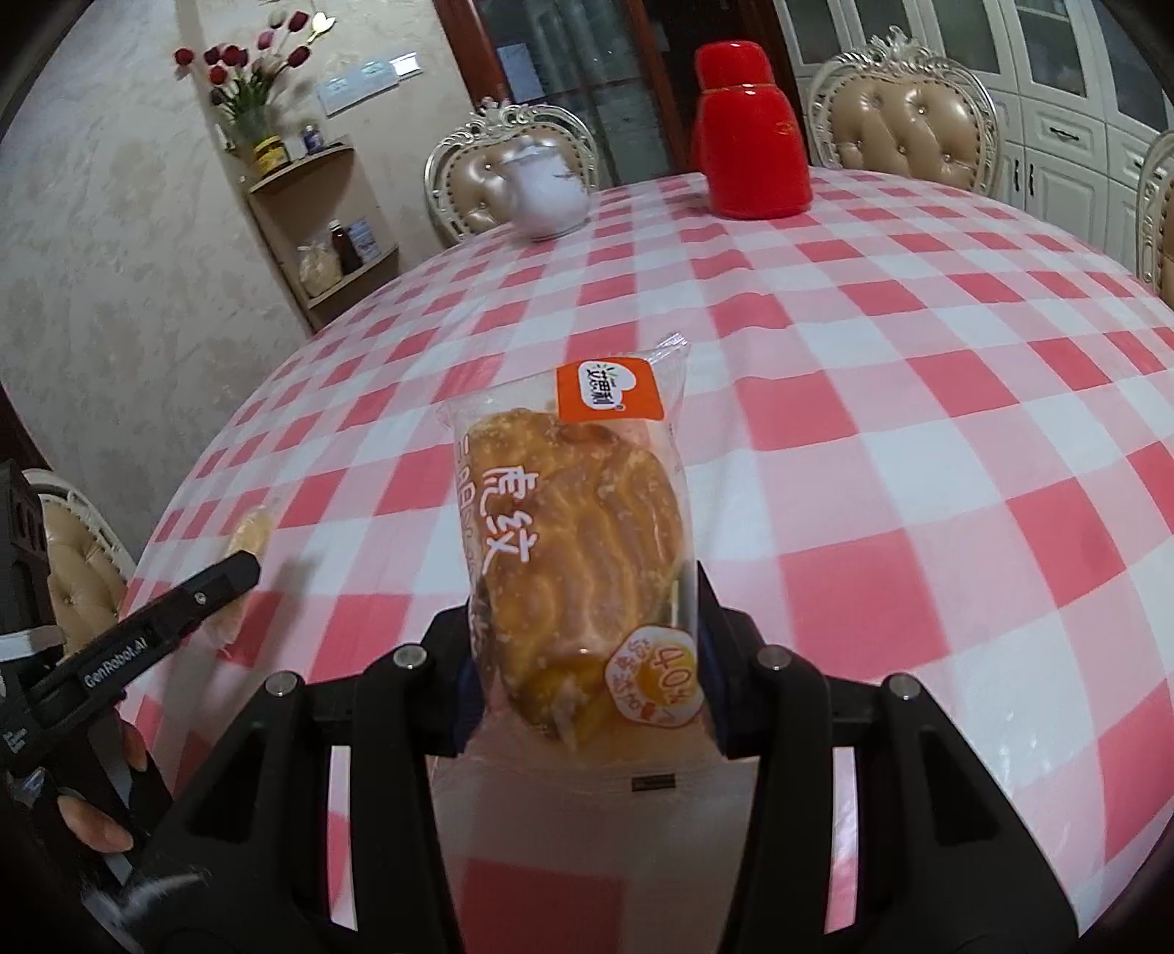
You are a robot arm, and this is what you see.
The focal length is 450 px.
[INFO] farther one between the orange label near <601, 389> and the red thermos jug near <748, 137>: red thermos jug
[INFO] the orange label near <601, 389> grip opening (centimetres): 2.5
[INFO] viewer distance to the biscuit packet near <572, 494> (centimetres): 9.4
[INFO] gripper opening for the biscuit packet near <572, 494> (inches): 1.9
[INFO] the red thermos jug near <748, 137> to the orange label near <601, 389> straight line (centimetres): 47.8
